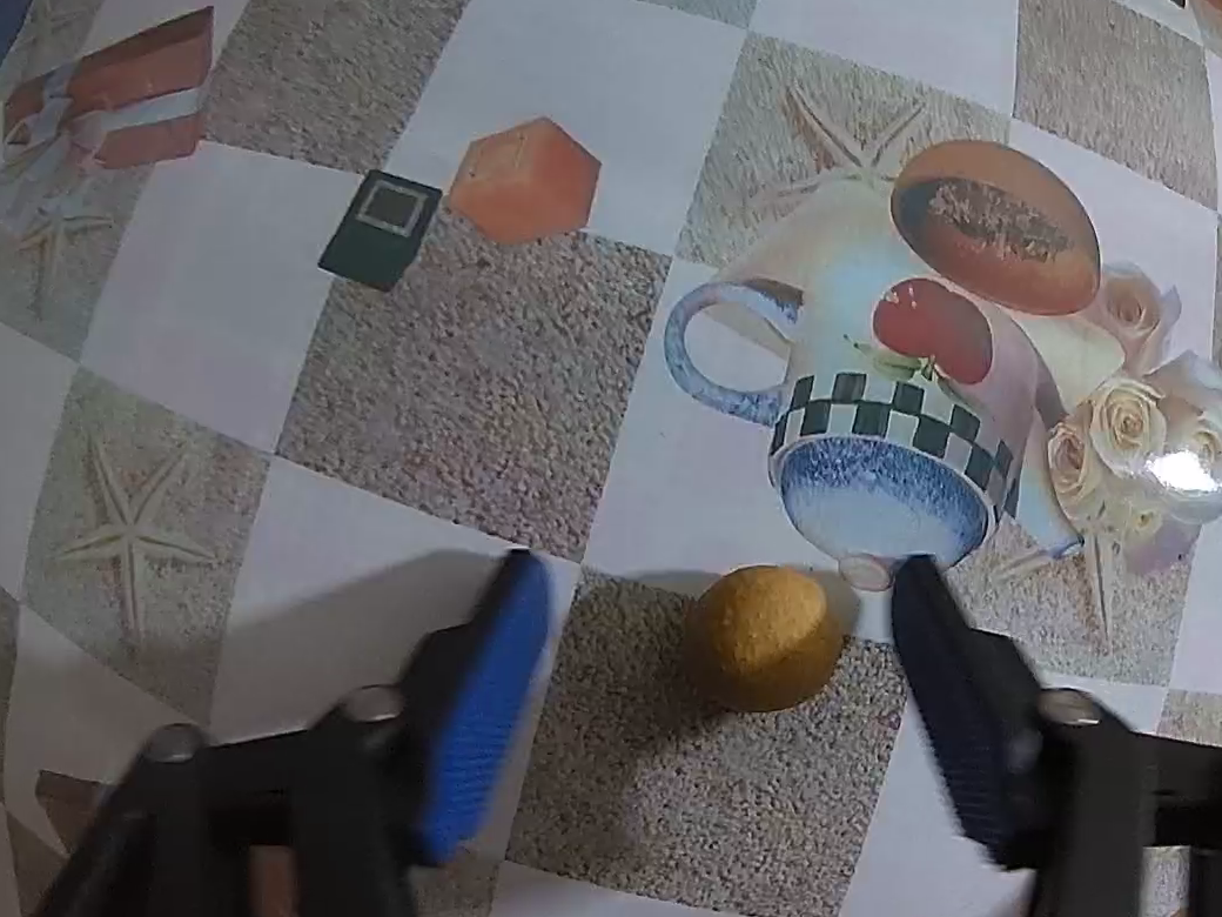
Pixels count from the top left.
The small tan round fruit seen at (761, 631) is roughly 2.5 cm across.
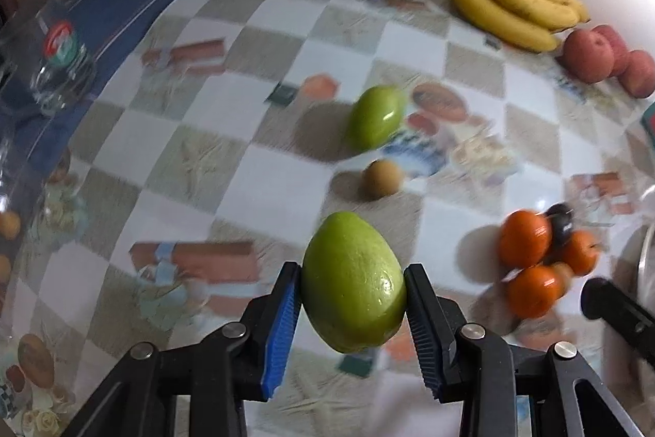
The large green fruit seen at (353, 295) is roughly 3.6 cm across.
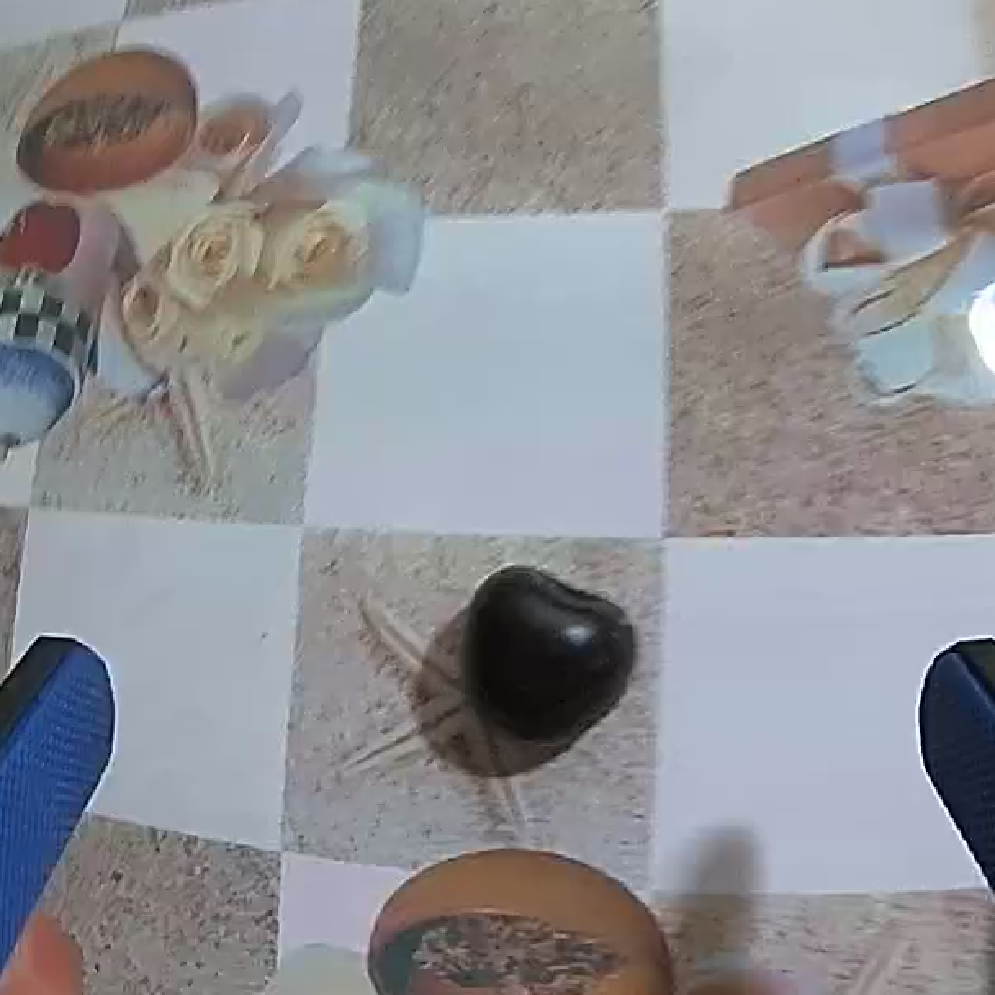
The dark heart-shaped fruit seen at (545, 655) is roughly 2.6 cm across.
